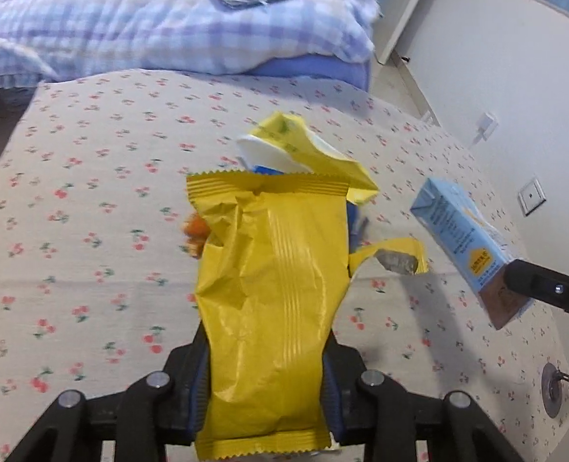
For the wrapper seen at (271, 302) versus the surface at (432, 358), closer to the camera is the wrapper seen at (271, 302).
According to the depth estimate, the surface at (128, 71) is 33.3 centimetres from the camera.
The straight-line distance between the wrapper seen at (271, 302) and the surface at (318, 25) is 36.4 centimetres.
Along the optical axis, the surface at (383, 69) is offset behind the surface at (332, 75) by 142.7 centimetres.
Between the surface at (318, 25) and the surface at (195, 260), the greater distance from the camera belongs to the surface at (318, 25).
